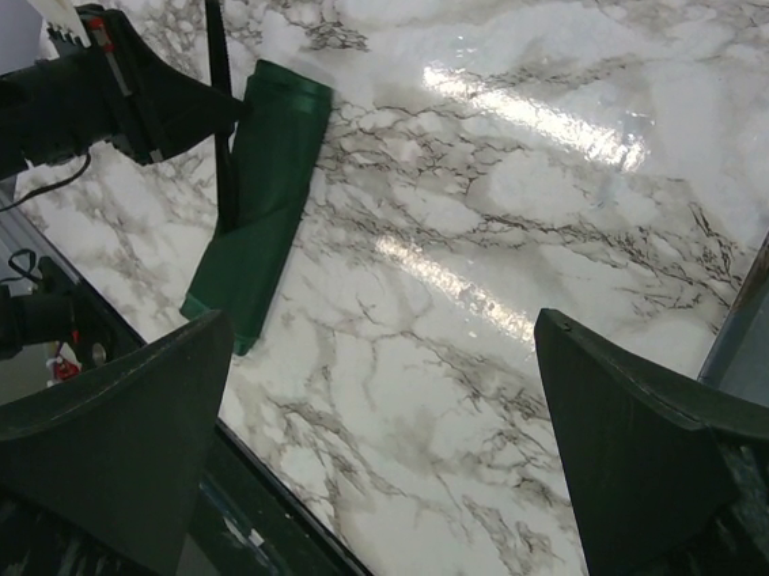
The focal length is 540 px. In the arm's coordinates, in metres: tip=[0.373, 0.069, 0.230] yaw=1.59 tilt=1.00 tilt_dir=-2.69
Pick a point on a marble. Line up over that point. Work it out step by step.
Marble: pixel (579, 113)
Where the gripper would land: (583, 282)
Offset right in the picture ≈ 0.000 m
Offset up in the picture ≈ 0.103 m
Picture right, in the arm's axes = (cos(yaw), sin(yaw)) = (cos(1.59), sin(1.59)) = (-0.019, 1.000)
Picture up, in the arm's axes = (-sin(yaw), cos(yaw)) = (-1.000, -0.019)
Move = offset right * picture right + offset up * picture up = 0.000 * (-0.019, 1.000) + 0.103 * (-1.000, -0.019) = (-0.103, -0.002) m
Goal = tip + move = (0.373, 0.069) + (-0.103, -0.002) = (0.270, 0.067) m
Distance to move = sqrt((-0.103)^2 + (-0.002)^2) = 0.103 m
Lined up to begin with (within 0.02 m)? 0.103 >= 0.02, so no
